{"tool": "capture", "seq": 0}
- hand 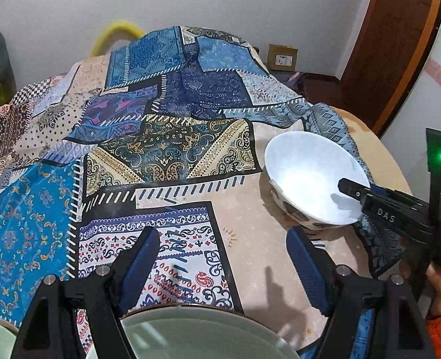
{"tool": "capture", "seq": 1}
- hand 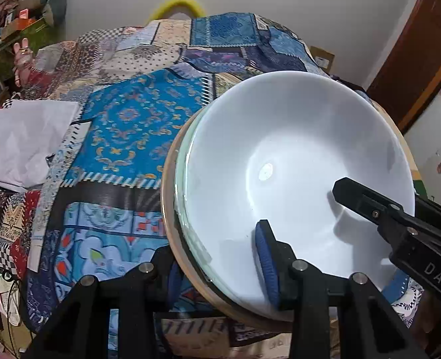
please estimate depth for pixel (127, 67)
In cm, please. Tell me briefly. Somewhere near 46.2 cm.
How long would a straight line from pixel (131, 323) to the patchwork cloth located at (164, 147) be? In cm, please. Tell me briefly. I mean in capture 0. About 20.1 cm apart.
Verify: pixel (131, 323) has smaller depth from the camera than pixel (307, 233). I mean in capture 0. Yep
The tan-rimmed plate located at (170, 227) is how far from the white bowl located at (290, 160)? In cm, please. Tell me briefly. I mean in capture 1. The distance is about 9.6 cm.
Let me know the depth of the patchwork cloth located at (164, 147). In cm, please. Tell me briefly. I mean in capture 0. Depth: 24.9 cm.
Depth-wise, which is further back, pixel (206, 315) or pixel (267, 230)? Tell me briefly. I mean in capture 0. Pixel (267, 230) is the farther one.
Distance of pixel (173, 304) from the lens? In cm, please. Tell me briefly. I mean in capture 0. Somewhere near 14.7 cm.
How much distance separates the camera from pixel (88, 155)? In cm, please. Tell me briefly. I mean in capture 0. Depth: 24.7 cm.
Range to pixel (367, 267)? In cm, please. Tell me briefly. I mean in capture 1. About 10.3 cm from the camera.
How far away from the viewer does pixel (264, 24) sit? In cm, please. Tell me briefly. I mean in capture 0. Roughly 122.3 cm from the viewpoint.
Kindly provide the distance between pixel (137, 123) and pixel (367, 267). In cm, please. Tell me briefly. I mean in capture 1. Close to 32.4 cm.
